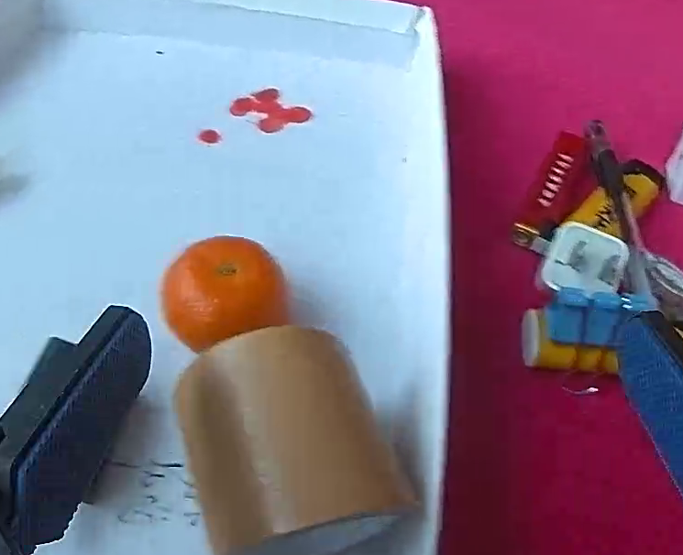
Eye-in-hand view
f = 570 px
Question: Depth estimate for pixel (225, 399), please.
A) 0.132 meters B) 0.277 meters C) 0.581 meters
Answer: A) 0.132 meters

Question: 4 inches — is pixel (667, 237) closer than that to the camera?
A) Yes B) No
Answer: B) No

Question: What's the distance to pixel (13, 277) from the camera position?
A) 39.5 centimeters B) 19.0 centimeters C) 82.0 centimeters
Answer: B) 19.0 centimeters

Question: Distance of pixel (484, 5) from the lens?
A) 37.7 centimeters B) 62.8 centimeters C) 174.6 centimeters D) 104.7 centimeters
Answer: A) 37.7 centimeters

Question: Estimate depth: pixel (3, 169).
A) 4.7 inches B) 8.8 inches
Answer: B) 8.8 inches

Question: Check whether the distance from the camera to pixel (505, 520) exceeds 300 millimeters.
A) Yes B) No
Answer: B) No

